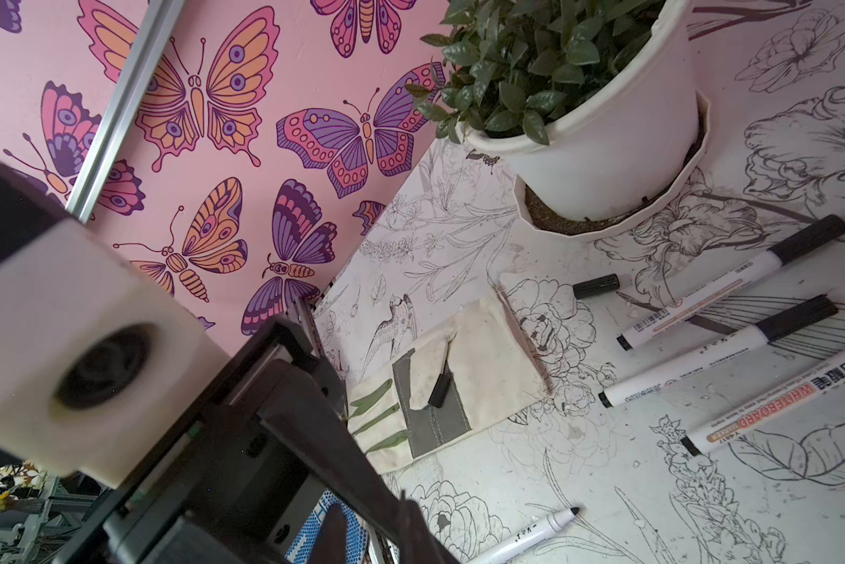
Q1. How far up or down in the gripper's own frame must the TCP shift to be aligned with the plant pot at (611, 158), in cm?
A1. up: 6.3cm

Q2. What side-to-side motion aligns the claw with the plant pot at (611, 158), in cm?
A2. right: 18.8cm

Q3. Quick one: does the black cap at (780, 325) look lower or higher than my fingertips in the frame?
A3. higher

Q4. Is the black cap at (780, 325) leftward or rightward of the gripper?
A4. right

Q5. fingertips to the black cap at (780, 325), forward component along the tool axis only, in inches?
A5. ~5.5in

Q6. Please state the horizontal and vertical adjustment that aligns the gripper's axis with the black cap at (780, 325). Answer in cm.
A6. right: 26.3cm, down: 2.2cm

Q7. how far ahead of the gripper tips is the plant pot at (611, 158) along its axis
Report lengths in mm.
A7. ~234mm

